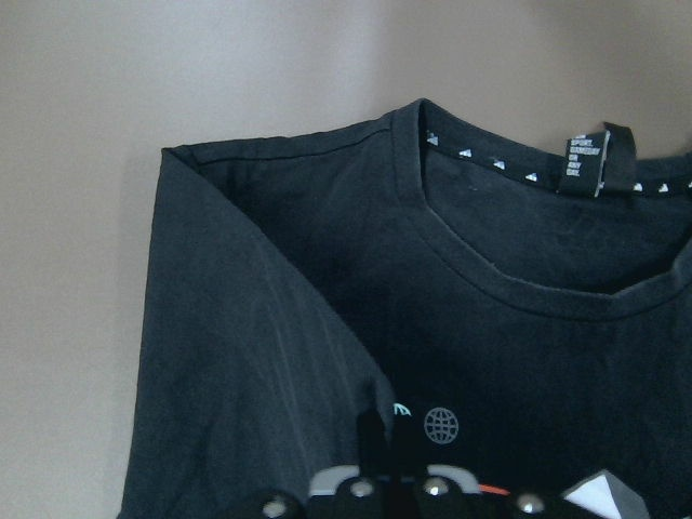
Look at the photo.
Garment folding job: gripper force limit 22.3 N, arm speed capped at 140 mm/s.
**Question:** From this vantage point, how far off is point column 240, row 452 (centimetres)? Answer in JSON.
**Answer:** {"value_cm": 20.7}

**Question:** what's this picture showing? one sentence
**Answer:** It's a close-up from a gripper camera of a dark T-shirt with a sleeve folded across it, lying on a plain surface.

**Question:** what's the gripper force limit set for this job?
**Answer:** The gripper force limit is 22.3 N.

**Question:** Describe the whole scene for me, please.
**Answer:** A dark T-shirt lies on a plain, light brownish surface, with one sleeve folded over the front and the neckline at the upper right. A label and small white marks show inside the collar, and a globe-like print sits on the chest. Part of the gripper, dark with shiny round metal bits, pokes in at the bottom edge.

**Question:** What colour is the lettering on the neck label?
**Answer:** White

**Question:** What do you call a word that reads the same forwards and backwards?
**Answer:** It's called a palindrome.

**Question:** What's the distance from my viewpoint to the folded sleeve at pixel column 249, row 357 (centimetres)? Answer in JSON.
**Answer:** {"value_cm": 21.3}

